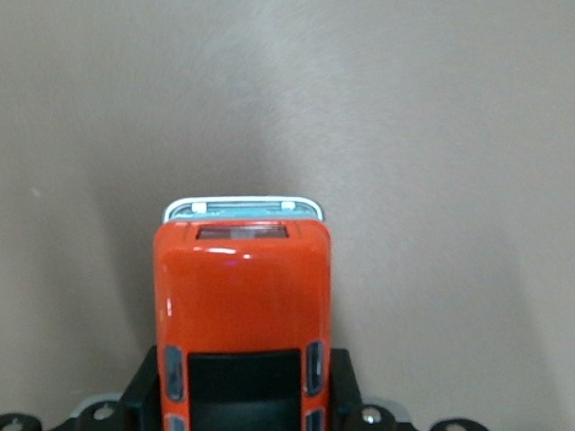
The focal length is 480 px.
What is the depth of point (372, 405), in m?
0.12
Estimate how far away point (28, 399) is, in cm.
20.0
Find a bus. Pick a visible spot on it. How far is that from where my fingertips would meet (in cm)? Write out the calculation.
Where the fingertips would meet: pixel (253, 375), depth ≈ 16.4 cm
Bus: pixel (241, 262), depth ≈ 11.6 cm
Forward = object depth − fingertip depth = 11.6 − 16.4 = -4.8 cm
Right of the fingertips ≈ 0.0 cm
Down from the fingertips ≈ -4.5 cm
Straight-line distance = √(forward² + right² + down²) = √((-4.8)² + 0.0² + (-4.5)²) = 6.6 cm
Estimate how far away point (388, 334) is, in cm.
21.1
